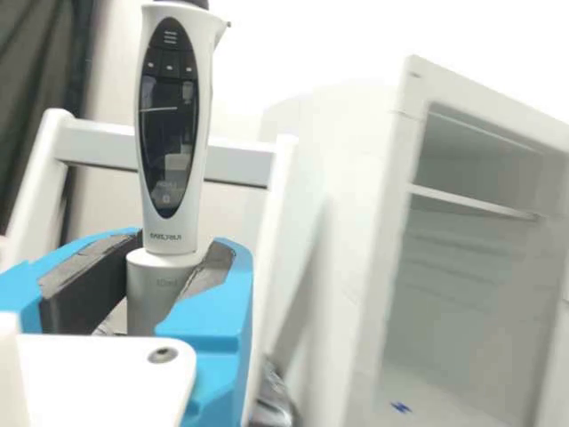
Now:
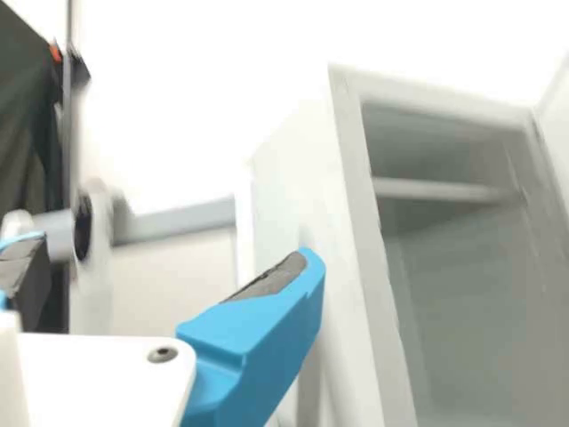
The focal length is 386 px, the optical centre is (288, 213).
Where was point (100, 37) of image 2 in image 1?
out of view
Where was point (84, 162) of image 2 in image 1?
[103, 35]
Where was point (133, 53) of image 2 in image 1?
out of view
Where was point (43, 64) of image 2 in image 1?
out of view
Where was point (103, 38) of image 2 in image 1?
out of view
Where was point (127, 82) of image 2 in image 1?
out of view
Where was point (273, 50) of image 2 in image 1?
out of view
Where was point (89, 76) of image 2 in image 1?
out of view
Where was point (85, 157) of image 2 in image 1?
[106, 30]
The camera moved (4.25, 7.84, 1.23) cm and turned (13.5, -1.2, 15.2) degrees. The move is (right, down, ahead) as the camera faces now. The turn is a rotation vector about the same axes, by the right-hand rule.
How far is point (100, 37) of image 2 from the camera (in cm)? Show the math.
Match in image 1: out of view, so can't triangulate
Estimated depth ≈ 127.6 cm
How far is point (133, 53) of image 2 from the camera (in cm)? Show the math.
Match in image 1: out of view, so can't triangulate
Estimated depth ≈ 116.2 cm
